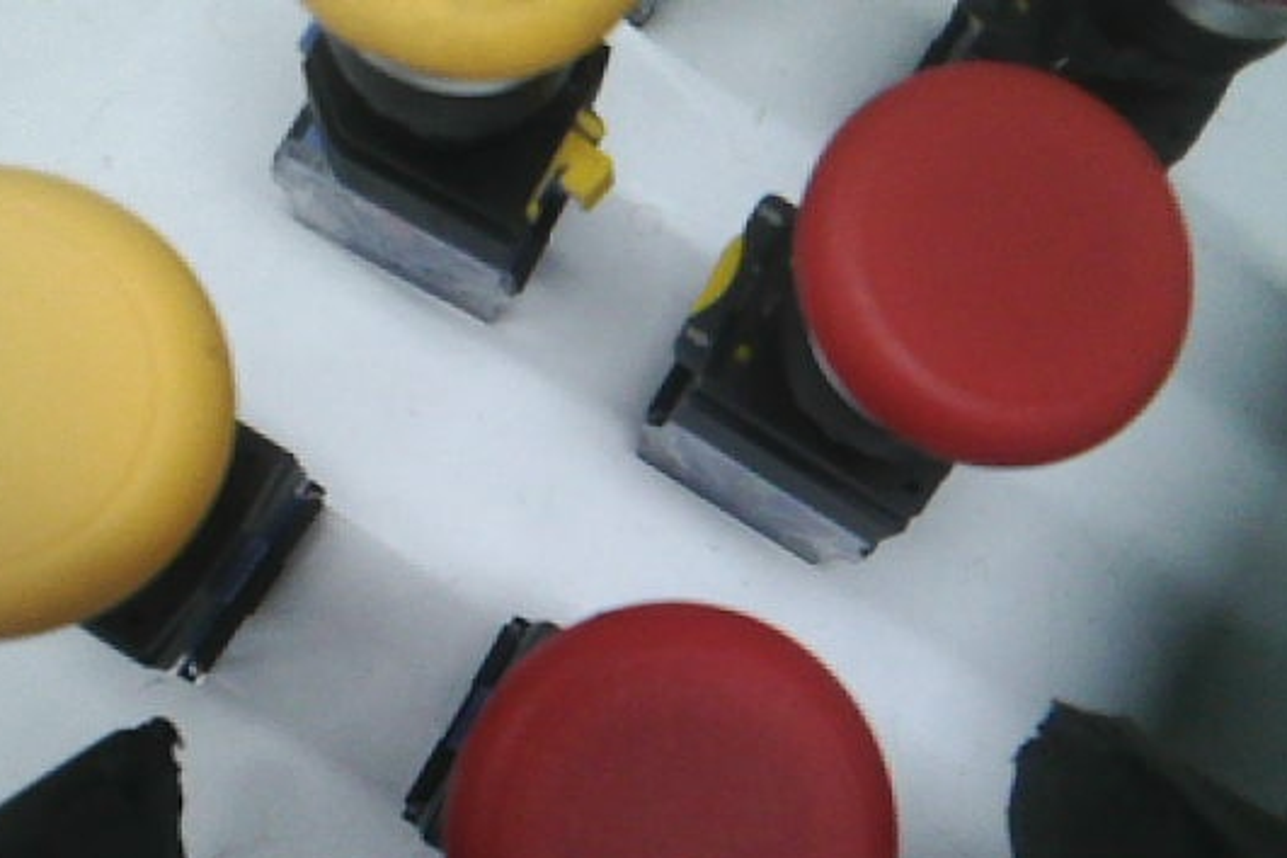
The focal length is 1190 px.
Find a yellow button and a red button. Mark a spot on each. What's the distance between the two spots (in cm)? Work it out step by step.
Yellow button: at (35, 413), depth ≈ 9.3 cm
Red button: at (670, 837), depth ≈ 9.6 cm
Offset in the image plane ≈ 6.0 cm
Depth offset = 9.6 - 9.3 = 0.3 cm
Distance = √(offset in the image plane² + depth offset²) = √(6.0² + 0.3²) = 6.0 cm
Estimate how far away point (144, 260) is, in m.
0.097
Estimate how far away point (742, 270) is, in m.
0.144
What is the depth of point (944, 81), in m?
0.111
